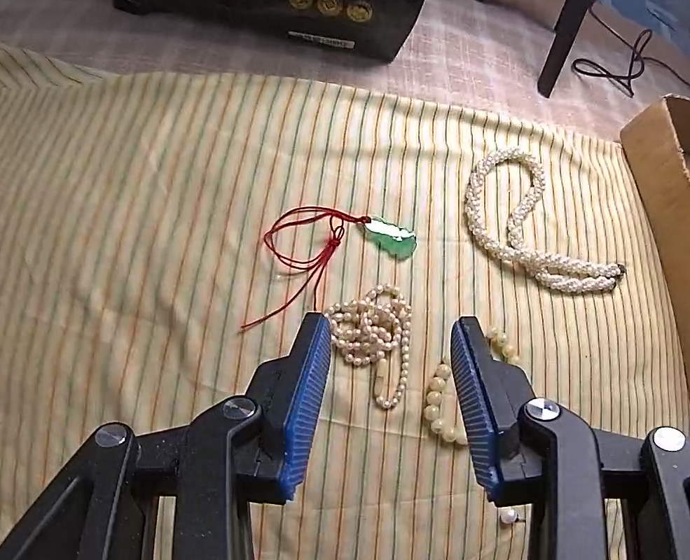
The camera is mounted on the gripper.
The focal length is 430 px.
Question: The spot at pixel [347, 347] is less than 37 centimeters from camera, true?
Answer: Yes

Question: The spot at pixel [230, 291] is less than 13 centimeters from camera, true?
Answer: No

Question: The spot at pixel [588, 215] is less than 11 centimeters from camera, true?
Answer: No

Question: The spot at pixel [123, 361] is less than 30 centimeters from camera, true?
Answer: Yes

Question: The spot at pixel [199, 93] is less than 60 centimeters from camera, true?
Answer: Yes

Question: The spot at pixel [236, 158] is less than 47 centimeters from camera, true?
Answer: Yes

